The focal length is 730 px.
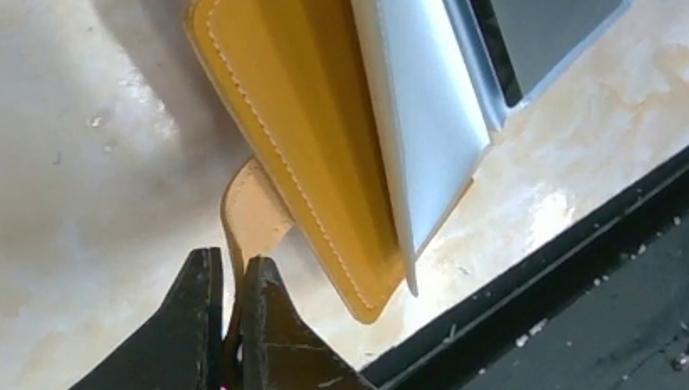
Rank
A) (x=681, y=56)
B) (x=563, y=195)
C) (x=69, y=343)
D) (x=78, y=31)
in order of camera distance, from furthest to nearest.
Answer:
1. (x=681, y=56)
2. (x=563, y=195)
3. (x=69, y=343)
4. (x=78, y=31)

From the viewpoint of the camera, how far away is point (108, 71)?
5.92 inches

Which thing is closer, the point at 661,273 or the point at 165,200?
the point at 165,200

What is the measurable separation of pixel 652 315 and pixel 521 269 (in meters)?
0.10

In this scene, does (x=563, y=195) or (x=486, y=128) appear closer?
(x=486, y=128)

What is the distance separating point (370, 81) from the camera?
0.16 m

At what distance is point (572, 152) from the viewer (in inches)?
10.75

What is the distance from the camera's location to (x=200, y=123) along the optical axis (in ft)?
0.56

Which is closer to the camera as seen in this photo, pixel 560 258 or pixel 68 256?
pixel 68 256

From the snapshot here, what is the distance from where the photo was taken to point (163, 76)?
0.16 meters

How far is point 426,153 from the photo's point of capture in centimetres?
17.8

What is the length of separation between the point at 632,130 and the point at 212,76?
0.650ft

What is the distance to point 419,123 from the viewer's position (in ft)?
0.56

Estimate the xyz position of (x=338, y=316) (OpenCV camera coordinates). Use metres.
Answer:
(-0.003, 0.037, 0.223)

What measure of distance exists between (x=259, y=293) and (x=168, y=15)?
0.236 feet

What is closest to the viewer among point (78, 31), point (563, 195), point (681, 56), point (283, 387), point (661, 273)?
point (283, 387)

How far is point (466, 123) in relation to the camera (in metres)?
0.19

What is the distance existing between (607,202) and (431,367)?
0.10 m

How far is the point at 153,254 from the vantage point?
0.17 m

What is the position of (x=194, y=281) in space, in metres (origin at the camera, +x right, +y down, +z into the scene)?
(-0.026, 0.015, 0.122)

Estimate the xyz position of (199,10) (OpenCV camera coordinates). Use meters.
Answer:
(-0.029, -0.037, 0.143)

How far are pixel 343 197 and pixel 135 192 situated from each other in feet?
0.17

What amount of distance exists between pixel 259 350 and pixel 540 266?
21.8cm
